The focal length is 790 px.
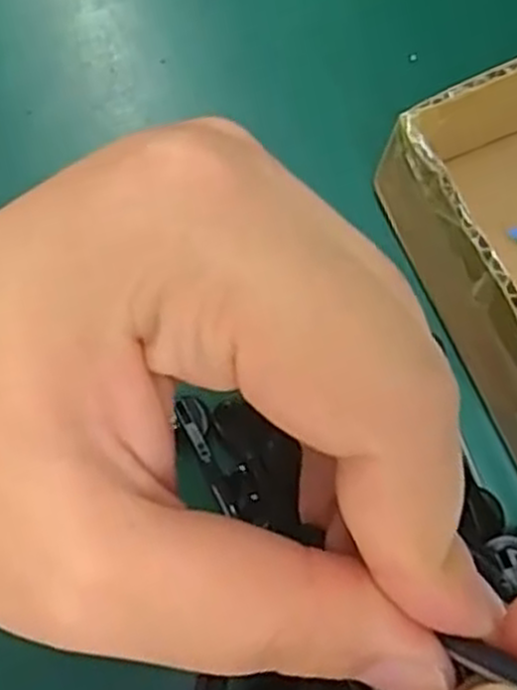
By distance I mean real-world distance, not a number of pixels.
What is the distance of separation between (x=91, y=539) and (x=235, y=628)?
0.02 meters

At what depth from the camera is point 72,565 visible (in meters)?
0.11

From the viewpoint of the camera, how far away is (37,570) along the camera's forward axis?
106mm

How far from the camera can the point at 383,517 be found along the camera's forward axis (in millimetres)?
104

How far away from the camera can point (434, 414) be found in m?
0.10

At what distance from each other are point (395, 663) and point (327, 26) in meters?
0.22

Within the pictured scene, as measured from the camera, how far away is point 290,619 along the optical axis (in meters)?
0.11

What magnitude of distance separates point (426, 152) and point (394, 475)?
125 millimetres

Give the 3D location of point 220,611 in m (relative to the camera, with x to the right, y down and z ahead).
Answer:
(-0.005, 0.035, 0.109)

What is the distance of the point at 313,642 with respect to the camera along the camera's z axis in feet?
0.36

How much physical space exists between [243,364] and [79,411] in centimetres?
2.3

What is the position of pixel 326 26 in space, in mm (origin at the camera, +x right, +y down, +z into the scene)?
(24, -113, 273)

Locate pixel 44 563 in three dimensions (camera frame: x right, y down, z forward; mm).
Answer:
(-28, 28, 106)

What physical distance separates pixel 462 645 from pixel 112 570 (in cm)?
4.8

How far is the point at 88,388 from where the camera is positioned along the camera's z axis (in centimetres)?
10.3

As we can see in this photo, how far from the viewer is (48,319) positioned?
0.10 m

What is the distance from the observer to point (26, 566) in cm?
10.6
